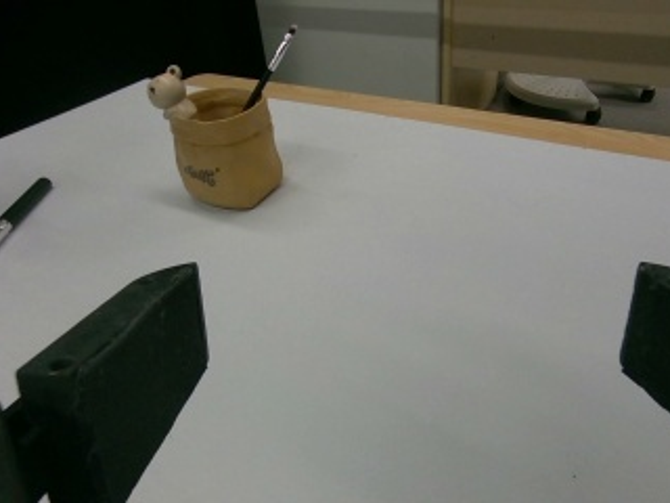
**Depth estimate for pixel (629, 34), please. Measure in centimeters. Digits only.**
116.0

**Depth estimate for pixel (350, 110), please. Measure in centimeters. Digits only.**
51.8

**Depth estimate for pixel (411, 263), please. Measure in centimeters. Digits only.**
30.0

